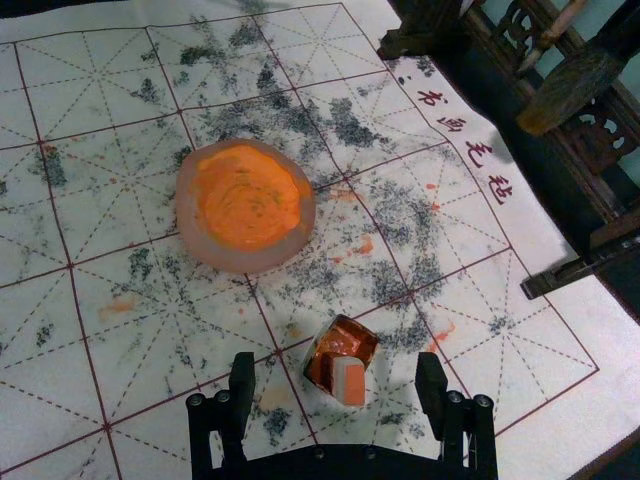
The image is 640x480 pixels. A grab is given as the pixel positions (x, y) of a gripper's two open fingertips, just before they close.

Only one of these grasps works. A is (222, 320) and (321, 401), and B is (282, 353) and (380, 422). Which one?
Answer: B

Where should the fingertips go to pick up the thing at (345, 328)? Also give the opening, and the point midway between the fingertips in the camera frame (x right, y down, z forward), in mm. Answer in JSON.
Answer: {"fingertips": [[298, 348], [369, 409]], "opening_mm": 48, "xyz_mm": [8, 73, 207]}

